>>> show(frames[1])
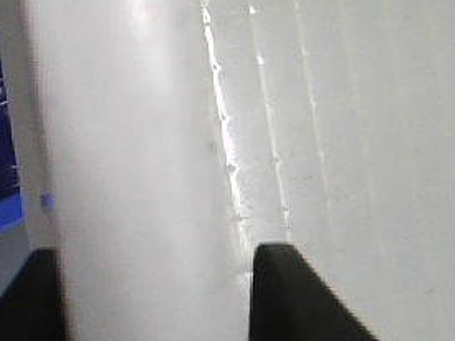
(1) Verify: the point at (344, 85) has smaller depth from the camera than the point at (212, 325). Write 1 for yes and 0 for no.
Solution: 0
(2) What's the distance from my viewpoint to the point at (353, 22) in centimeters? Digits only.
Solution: 30.6
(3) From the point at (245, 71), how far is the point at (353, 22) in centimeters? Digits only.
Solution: 4.6
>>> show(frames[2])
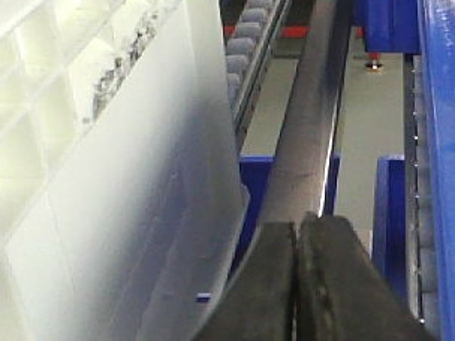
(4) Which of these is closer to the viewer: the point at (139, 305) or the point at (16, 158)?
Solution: point at (16, 158)
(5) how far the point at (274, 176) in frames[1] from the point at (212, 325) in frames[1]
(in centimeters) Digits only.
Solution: 21.4
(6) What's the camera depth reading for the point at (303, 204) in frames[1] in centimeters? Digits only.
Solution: 30.2
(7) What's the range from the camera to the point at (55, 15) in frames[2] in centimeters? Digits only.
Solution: 23.0
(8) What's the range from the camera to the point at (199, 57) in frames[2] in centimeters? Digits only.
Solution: 39.8
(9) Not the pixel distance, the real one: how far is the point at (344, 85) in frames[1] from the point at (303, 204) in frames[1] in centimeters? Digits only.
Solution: 4.7
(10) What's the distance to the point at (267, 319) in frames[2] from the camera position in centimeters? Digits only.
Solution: 8.9
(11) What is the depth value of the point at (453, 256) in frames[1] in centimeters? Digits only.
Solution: 31.7
